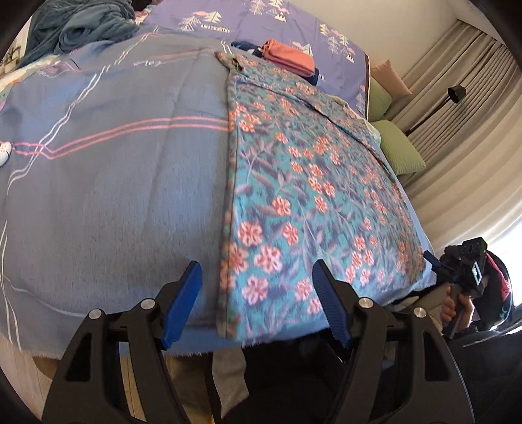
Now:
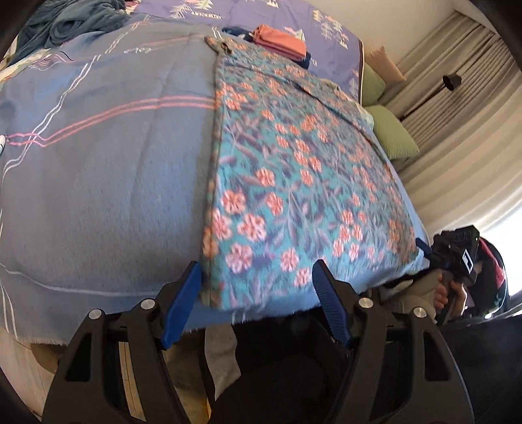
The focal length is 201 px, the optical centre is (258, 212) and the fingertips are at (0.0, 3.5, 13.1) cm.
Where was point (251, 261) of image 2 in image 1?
[266, 293]
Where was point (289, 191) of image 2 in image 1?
[304, 220]
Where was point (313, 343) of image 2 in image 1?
[321, 364]
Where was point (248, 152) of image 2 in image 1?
[264, 180]
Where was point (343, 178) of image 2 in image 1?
[355, 202]
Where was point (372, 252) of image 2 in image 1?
[382, 276]
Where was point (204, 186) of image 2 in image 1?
[220, 217]
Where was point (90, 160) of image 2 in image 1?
[99, 180]
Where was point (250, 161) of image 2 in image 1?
[265, 190]
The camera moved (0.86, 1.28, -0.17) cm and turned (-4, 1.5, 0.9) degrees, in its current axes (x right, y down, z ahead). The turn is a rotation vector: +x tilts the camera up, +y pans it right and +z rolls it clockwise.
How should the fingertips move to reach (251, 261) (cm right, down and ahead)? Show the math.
Match in image 1: (266, 293)
Lens distortion: too large to triangulate
Estimated depth ~ 14.1 cm
Right of the camera = (x - centre x) * depth / focal length = (251 - 258) * 14.1 / 201 = -0.5 cm
Down from the camera = (y - centre y) * depth / focal length = (261 - 212) * 14.1 / 201 = 3.4 cm
From the fingertips = (right, down, depth) - fingertips = (-0.5, 3.4, 14.1) - (0.0, 3.5, 13.1) = (-0.5, -0.1, 1.0) cm
Is that point where the fingertips would close? maybe
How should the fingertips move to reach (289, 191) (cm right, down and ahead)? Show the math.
Match in image 1: (304, 220)
Lens distortion: small
With the camera's turn undone = (304, 220) rotated by (4, -1.5, -0.9) degrees = (298, 205)
Shift in y = 205 - 191 = 14 px
Pixels from centre = 205 - 212 = -7 px
Depth = (focal length * move down - pixels from centre * move ahead) / shift = (201 * 1.28 - (-7) * (-0.17)) / 14 = (257.28 - 1.19) / 14 = 256.09 / 14 = 18.3 cm
Right of the camera = (x - centre x) * depth / focal length = (289 - 258) * 18.3 / 201 = 2.8 cm
Down from the camera = (y - centre y) * depth / focal length = (191 - 212) * 18.3 / 201 = -1.9 cm
From the fingertips = (right, down, depth) - fingertips = (2.8, -1.9, 18.3) - (0.0, 3.5, 13.1) = (2.8, -5.4, 5.2) cm
Is that point where the fingertips would close? no
